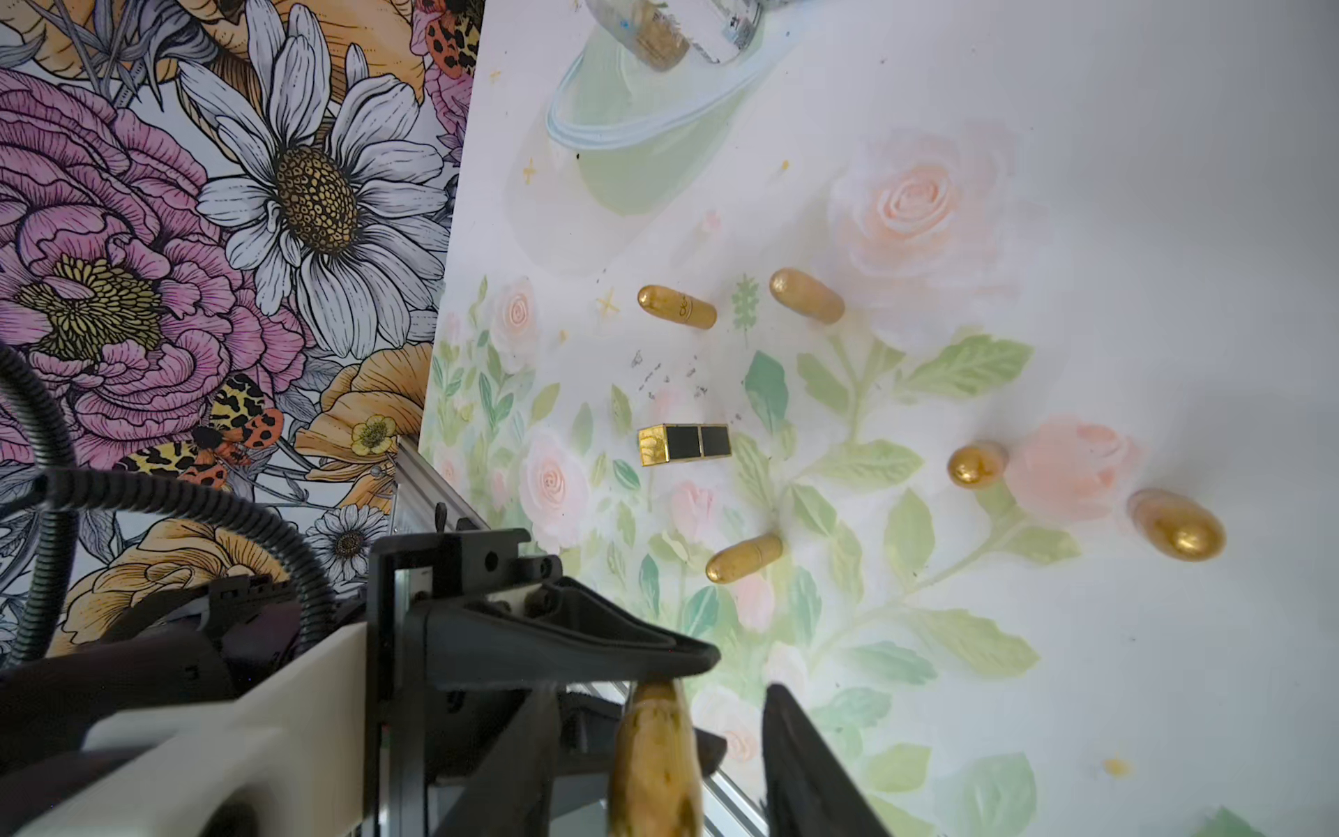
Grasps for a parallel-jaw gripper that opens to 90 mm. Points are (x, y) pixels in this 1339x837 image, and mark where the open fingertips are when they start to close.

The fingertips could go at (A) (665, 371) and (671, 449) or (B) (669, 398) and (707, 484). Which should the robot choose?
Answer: B

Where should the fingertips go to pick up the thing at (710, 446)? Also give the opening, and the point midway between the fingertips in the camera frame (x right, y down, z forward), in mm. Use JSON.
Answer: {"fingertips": [[680, 406], [686, 481]], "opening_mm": 48, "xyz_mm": [18, 4, 318]}

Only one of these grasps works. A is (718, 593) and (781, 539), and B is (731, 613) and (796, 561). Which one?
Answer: A

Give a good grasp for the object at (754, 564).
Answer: [[730, 527], [756, 589]]

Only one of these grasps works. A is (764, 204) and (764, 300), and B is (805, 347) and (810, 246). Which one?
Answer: B

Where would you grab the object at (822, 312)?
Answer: [[789, 330], [826, 260]]

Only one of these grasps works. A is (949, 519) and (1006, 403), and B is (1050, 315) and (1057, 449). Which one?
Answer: A

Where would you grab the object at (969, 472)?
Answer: [[948, 427], [1012, 502]]

